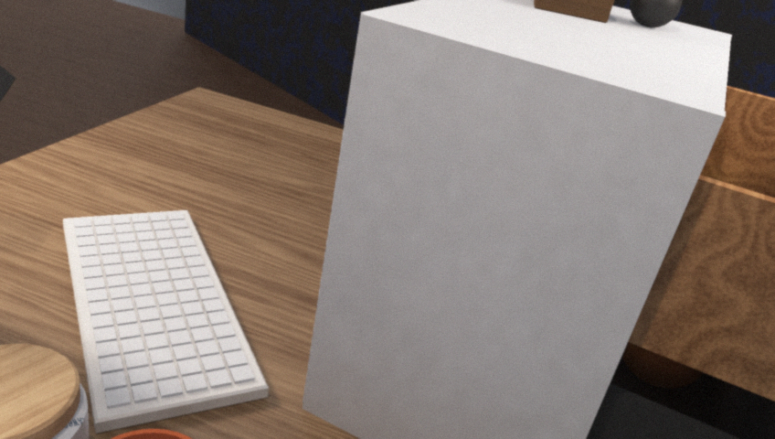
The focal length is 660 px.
**Question:** Compare the depth of the keyboard at x=154, y=320 and the spot at pixel x=602, y=94. Which is farther?
(A) the spot at pixel x=602, y=94
(B) the keyboard at x=154, y=320
**Answer:** (B)

**Question:** Give me the depth of the spot at pixel x=260, y=180.
(A) 17.1 inches
(B) 35.1 inches
**Answer:** (B)

**Question:** How far does the camera sit from the spot at pixel x=228, y=394?
(A) 20.6 inches
(B) 6.1 inches
(C) 11.2 inches
(D) 38.1 inches
**Answer:** (A)

**Question:** distance camera the spot at pixel x=67, y=426
(A) 2.2 inches
(B) 4.2 inches
(C) 7.9 inches
(D) 15.0 inches
**Answer:** (D)

**Question:** What's the camera depth reading for the spot at pixel x=590, y=401?
(A) 30.1 inches
(B) 16.5 inches
**Answer:** (B)

**Question:** Let me know whether the spot at pixel x=494, y=307 is farther from the camera than 8 inches.
(A) No
(B) Yes
**Answer:** (B)

**Question:** How distant is the keyboard at x=154, y=320 from the spot at pixel x=590, y=401?
(A) 1.5 inches
(B) 3.2 inches
(C) 14.6 inches
(D) 6.8 inches
**Answer:** (C)

